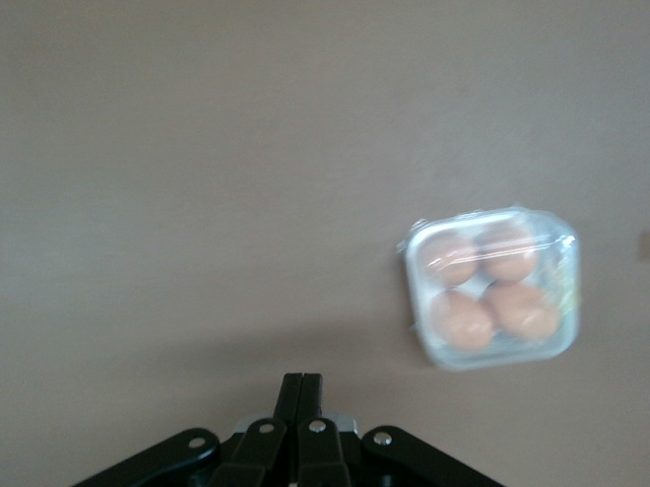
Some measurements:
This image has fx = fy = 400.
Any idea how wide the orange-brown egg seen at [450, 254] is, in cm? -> Maybe 4.0 cm.
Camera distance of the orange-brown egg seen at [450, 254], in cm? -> I'd say 27.9 cm.
